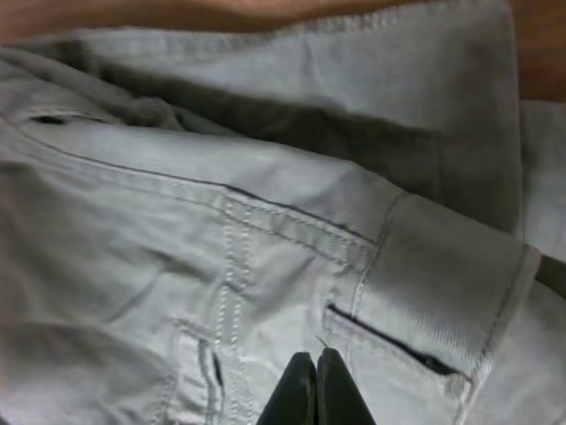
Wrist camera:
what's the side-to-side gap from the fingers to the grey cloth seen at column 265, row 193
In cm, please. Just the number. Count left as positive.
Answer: +2.1
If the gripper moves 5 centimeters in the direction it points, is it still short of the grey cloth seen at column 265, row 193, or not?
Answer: yes
